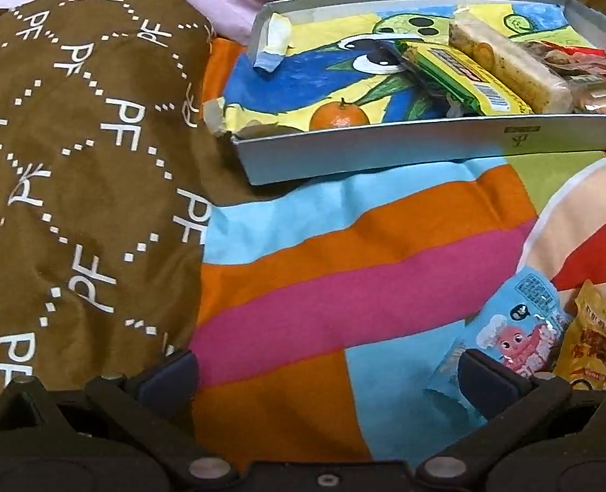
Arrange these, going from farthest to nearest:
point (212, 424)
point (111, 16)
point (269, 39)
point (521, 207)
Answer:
point (269, 39), point (111, 16), point (521, 207), point (212, 424)

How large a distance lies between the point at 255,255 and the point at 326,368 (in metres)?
0.088

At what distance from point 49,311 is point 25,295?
1.9 cm

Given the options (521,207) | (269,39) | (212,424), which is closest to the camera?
(212,424)

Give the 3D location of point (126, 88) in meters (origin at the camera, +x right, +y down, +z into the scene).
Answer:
(-0.114, -0.101, 0.226)

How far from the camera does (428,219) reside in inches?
8.24

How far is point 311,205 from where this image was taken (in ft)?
0.816

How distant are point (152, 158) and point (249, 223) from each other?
73mm

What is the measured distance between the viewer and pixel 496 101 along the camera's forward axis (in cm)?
21.1

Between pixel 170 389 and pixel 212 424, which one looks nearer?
pixel 170 389

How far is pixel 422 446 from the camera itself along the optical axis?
14.7 centimetres

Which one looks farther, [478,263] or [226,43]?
[226,43]

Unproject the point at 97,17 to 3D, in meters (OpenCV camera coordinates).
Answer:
(-0.160, -0.175, 0.243)

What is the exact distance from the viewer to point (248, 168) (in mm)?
237

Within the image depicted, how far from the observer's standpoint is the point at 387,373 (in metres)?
0.167

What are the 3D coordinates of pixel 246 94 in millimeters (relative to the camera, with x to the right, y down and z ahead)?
(-39, -102, 256)

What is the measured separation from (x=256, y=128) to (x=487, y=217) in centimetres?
13.7

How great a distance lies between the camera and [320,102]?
0.946 feet

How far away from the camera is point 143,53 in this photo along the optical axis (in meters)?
0.247

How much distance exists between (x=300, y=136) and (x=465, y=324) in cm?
13.2

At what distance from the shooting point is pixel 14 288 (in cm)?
16.6

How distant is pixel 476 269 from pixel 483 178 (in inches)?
2.57

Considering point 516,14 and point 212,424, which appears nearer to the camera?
point 212,424
